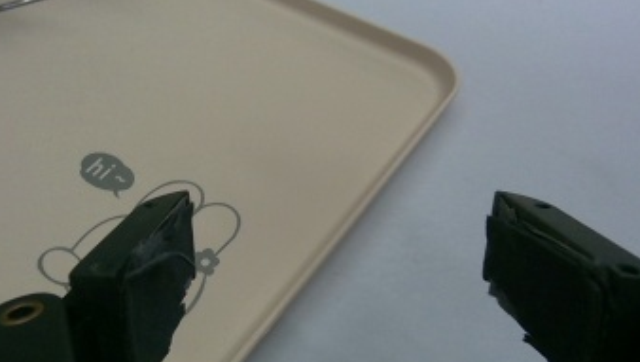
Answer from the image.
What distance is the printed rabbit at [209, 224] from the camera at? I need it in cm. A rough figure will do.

18 cm

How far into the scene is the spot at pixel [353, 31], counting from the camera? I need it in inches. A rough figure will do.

11 in

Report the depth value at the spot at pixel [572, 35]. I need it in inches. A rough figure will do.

12 in

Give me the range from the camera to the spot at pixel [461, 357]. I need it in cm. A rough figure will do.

16 cm

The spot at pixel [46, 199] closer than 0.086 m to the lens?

No

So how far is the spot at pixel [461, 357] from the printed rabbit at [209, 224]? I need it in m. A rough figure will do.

0.12 m

